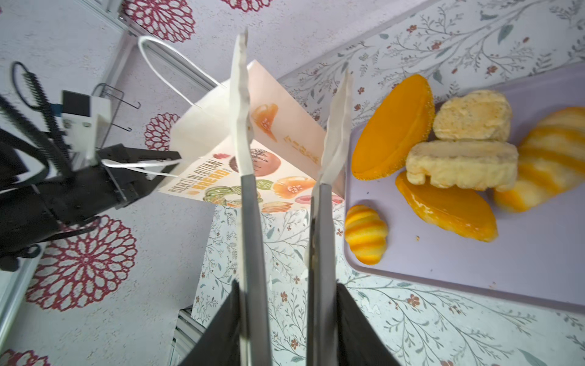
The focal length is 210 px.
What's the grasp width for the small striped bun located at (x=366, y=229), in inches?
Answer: 2.5 inches
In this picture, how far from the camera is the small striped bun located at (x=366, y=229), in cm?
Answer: 31.9 centimetres
